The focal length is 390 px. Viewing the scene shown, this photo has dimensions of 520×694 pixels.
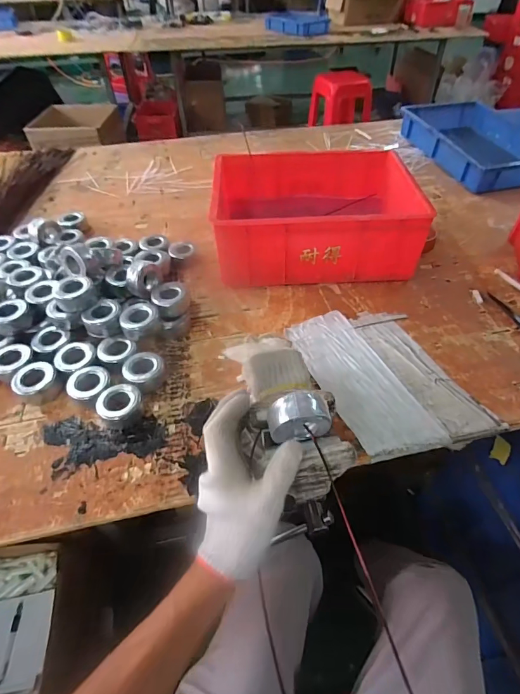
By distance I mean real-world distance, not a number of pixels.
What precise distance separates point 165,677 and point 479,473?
2.341ft

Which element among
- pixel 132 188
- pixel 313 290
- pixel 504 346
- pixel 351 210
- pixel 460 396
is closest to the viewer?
pixel 460 396

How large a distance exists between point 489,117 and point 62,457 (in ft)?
5.03

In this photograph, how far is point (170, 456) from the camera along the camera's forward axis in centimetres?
54.2

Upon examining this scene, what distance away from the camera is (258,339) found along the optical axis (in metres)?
0.58

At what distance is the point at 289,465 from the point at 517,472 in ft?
1.83

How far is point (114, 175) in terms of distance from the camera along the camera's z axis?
118.7 cm

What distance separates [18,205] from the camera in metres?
1.08

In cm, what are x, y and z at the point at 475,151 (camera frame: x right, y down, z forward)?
(74.1, -67.3, 131.0)

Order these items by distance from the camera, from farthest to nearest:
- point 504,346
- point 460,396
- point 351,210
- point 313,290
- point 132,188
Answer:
1. point 132,188
2. point 351,210
3. point 313,290
4. point 504,346
5. point 460,396

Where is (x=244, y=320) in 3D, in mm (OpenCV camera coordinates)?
(-29, -50, 726)

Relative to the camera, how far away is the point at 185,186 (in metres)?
1.12

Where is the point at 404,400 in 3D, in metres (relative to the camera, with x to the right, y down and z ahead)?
(0.222, 0.081, 0.586)

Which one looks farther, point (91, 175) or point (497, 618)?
point (91, 175)

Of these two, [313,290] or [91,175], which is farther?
[91,175]

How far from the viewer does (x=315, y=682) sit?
952mm

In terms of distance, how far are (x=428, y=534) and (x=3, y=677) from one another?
1.01m

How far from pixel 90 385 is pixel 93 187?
0.78 m

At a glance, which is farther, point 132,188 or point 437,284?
point 132,188

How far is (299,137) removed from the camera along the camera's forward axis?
53.45 inches

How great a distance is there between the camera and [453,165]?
1.08m

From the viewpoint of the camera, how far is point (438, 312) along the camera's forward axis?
731 mm

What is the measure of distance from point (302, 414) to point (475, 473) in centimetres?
63.5
